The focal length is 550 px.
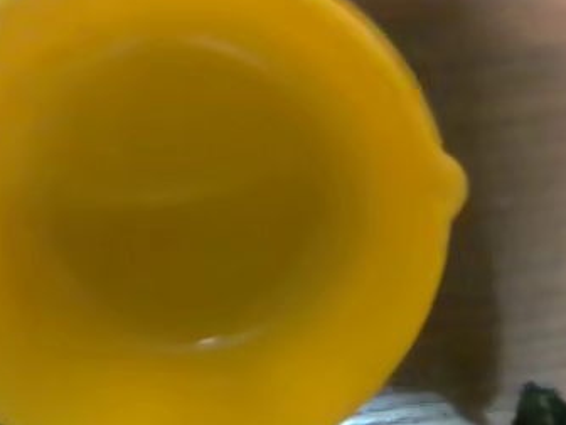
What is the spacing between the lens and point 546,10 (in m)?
0.100

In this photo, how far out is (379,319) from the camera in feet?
0.258

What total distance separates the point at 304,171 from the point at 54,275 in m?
0.044

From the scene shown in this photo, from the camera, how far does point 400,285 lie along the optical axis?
77mm

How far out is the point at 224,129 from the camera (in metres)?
0.091

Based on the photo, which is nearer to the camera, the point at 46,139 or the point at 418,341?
the point at 46,139

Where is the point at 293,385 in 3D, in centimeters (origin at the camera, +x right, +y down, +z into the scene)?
(0.2, 2.6, 8.3)

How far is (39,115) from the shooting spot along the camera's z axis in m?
0.081

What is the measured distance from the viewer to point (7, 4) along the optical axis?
0.066 m

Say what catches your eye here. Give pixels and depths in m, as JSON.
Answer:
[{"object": "yellow scoop", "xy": [167, 196], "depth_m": 0.092}]

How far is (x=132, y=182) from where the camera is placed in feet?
0.299

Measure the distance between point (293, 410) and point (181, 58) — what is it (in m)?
0.056

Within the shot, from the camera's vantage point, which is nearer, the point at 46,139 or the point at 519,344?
the point at 46,139

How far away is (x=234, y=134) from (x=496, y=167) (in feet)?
0.159

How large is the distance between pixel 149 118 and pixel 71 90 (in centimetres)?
1.3

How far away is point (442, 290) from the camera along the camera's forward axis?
0.104 m

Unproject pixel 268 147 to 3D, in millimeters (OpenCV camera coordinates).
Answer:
(-3, -11, 92)
